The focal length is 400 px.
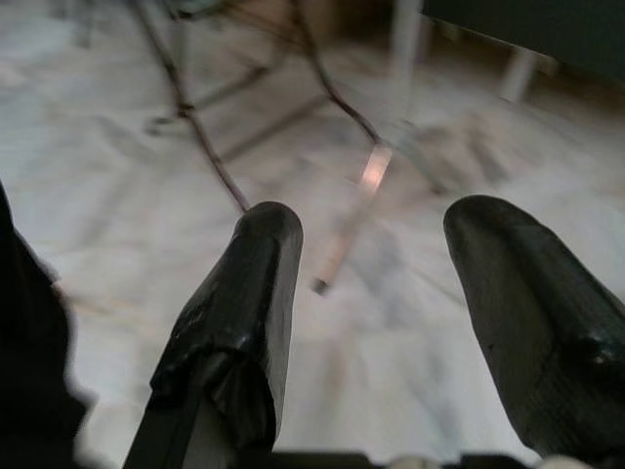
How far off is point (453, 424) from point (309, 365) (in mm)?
293

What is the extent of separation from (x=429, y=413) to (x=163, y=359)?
796mm

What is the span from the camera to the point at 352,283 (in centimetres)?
91.1

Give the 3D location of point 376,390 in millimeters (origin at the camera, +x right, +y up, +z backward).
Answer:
(127, -314, -783)

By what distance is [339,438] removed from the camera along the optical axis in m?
0.733

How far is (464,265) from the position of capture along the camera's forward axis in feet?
0.312

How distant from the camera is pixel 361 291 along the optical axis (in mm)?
899

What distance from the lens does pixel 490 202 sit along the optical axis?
10.9cm

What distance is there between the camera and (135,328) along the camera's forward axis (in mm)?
852

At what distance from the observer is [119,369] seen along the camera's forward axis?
0.810m

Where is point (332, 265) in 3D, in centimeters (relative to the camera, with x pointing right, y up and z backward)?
(4.8, -8.1, -93.8)

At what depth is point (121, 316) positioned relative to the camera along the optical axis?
86.8 cm

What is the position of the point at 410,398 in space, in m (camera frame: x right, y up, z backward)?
(0.192, -0.326, -0.774)

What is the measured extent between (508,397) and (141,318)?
2.956 feet

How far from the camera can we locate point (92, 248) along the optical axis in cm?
96.2

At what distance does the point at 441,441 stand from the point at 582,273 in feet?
2.580

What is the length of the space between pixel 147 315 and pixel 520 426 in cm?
89.5

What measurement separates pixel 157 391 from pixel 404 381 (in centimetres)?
79.8
